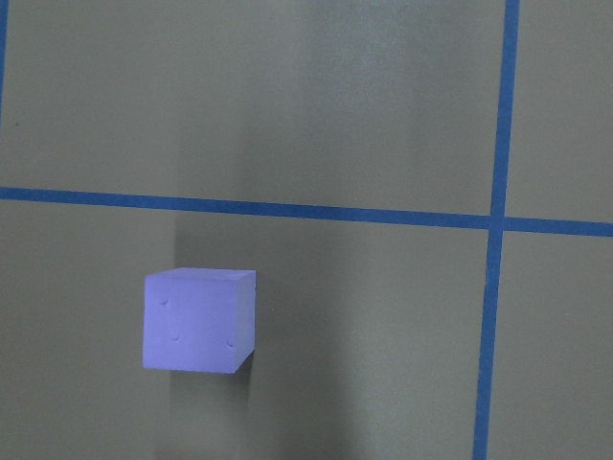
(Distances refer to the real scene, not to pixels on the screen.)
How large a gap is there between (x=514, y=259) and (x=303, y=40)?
0.226 m

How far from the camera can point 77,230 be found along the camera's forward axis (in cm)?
35.3

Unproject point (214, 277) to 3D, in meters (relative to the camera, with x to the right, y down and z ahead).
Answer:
(-0.062, 0.033, 0.295)

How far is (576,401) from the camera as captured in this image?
0.321m

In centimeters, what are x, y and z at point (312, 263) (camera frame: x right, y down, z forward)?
(0.5, 2.6, 33.7)

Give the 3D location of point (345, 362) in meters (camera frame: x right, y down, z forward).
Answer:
(0.029, 0.102, 0.335)

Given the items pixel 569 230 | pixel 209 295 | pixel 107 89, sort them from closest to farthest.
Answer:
pixel 209 295 → pixel 569 230 → pixel 107 89

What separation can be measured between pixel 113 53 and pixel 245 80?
109 mm

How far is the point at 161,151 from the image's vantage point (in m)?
0.346

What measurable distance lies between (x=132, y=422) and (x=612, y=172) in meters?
0.409

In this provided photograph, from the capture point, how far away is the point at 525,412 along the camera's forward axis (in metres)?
0.324

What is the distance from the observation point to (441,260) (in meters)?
0.328

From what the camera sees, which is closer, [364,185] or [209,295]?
[209,295]

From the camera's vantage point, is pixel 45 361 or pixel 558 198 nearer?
pixel 558 198

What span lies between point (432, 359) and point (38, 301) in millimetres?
314

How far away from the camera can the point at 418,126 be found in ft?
1.076

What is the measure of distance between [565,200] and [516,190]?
35 mm

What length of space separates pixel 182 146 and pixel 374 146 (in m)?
0.148

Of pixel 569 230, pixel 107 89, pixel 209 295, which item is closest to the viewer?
pixel 209 295

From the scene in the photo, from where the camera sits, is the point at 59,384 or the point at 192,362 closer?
the point at 192,362

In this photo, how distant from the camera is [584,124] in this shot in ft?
1.042

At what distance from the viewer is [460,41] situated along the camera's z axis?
324mm

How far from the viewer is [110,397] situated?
35.1 cm
